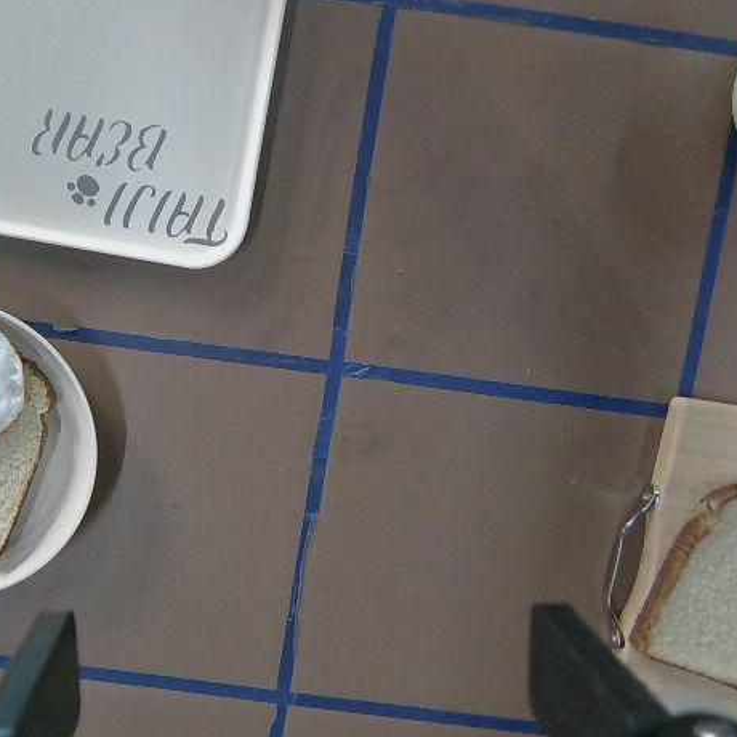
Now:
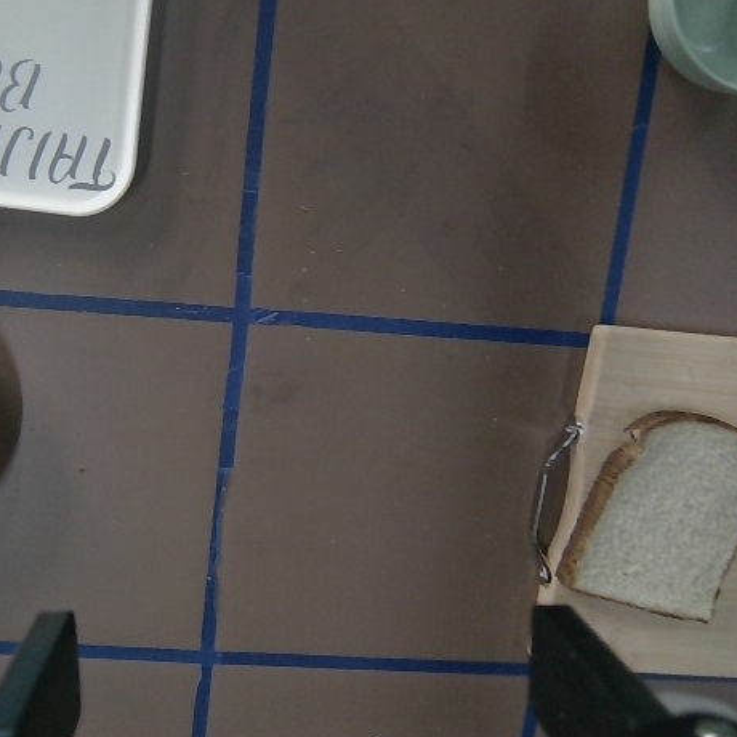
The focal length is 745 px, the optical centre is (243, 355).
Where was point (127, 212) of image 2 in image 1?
[235, 267]
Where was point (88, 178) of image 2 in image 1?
[202, 234]
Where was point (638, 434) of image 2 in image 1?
[715, 506]
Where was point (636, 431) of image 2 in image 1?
[713, 502]
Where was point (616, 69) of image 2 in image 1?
[700, 157]
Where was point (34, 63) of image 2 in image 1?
[161, 128]
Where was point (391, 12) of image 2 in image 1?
[490, 97]
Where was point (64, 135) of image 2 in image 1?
[184, 194]
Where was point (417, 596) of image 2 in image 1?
[489, 652]
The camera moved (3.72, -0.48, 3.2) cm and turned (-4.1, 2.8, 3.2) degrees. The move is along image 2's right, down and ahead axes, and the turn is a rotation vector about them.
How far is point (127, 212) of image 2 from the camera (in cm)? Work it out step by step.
Same point in image 1: (235, 267)
Lens distortion: small
Without the rotation = (235, 267) rotated by (4.1, -2.8, -3.2) degrees = (192, 214)
Shift in x = 192 - 127 = 65 px
Pixels from centre = 192 - 243 = -51 px
Depth = (focal length × move right - pixels from centre × move ahead) / shift = (745 × 3.72 - (-51) × 3.2) / 65 = (2771.4 - (-163.2)) / 65 = 2934.6 / 65 = 45.1 cm
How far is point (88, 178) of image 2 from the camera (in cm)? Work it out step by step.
Same point in image 1: (202, 234)
Lens distortion: small
Without the rotation = (202, 234) rotated by (4.1, -2.8, -3.2) degrees = (156, 182)
Shift in x = 156 - 88 = 68 px
Pixels from centre = 156 - 243 = -87 px
Depth = (focal length × move right - pixels from centre × move ahead) / shift = (745 × 3.72 - (-87) × 3.2) / 68 = (2771.4 - (-278.4)) / 68 = 3049.8 / 68 = 44.9 cm
